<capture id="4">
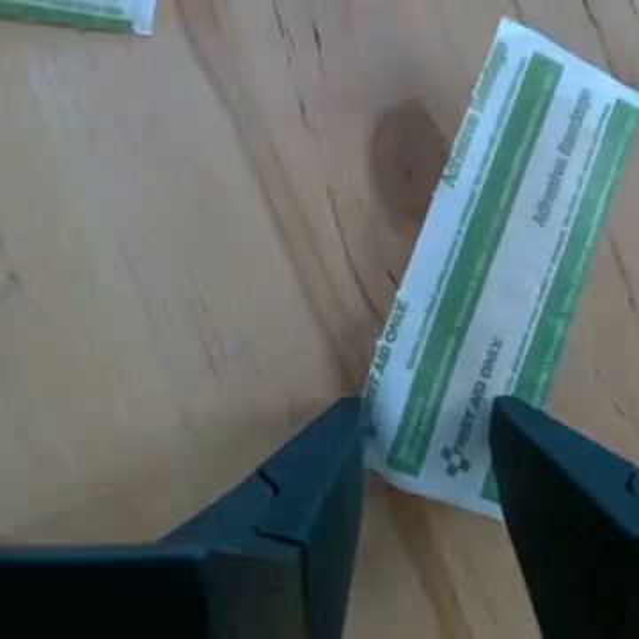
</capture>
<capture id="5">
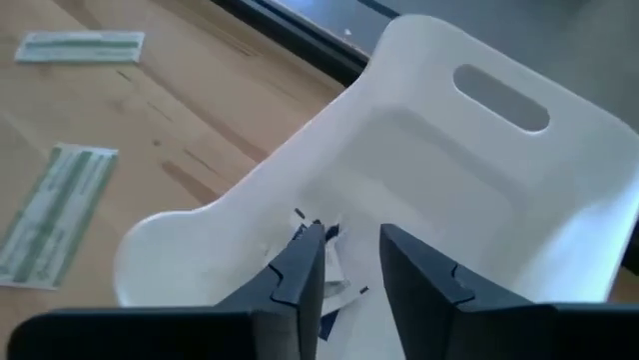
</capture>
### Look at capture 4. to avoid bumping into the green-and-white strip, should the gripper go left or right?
left

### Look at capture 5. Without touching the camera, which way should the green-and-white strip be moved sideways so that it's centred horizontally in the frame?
right

